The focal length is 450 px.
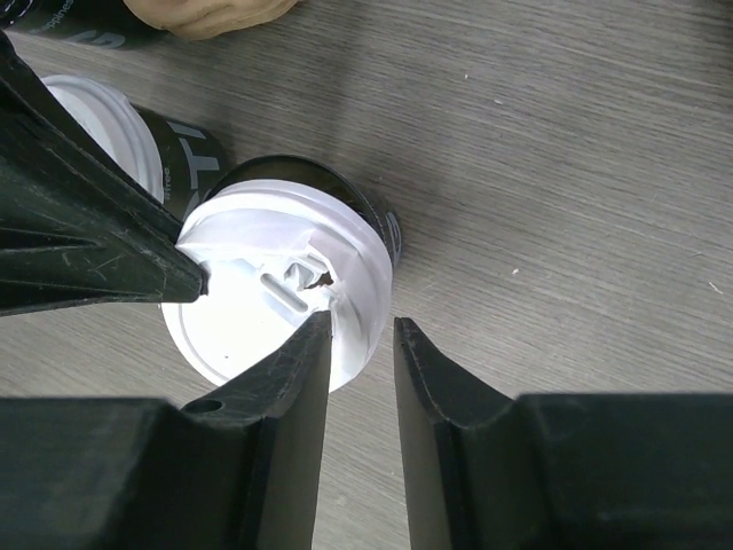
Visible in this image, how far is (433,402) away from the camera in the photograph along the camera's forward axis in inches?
3.04

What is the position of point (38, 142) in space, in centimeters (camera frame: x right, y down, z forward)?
(-8.4, -3.3, 11.2)

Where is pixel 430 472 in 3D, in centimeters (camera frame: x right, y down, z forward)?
(0.9, 2.9, 6.6)

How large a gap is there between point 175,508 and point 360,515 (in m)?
0.308

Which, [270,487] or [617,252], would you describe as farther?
[617,252]

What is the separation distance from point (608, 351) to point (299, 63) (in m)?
0.238

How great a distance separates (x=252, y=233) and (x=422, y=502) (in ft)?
0.306

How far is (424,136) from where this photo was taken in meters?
0.248

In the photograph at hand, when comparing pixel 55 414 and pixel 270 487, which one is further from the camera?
pixel 270 487

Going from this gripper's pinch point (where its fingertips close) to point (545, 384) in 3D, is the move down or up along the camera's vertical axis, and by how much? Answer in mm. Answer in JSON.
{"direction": "down", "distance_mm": 45}

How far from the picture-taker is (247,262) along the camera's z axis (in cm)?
15.2

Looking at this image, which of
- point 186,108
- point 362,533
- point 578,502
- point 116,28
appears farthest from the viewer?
point 362,533

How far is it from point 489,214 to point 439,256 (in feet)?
0.119

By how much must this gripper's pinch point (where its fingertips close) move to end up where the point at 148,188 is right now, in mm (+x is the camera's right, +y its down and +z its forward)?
(-95, -56, 49)

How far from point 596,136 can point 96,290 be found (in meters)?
0.230

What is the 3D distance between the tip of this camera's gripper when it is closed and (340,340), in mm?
8

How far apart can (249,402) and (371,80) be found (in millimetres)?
218

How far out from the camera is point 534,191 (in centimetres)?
23.7

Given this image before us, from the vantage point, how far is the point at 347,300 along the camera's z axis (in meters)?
0.142

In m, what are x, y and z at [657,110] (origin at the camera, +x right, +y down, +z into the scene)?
(0.140, -0.079, 0.214)

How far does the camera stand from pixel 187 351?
174mm

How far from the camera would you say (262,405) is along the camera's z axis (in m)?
0.076

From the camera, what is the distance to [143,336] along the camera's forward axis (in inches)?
13.28

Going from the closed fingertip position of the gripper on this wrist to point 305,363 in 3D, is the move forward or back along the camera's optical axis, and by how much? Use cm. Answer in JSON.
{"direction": "back", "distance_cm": 4.9}

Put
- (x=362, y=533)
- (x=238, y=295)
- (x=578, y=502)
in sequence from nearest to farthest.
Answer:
(x=578, y=502)
(x=238, y=295)
(x=362, y=533)

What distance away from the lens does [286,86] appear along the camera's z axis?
10.46 inches

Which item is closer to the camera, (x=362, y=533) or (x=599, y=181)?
(x=599, y=181)
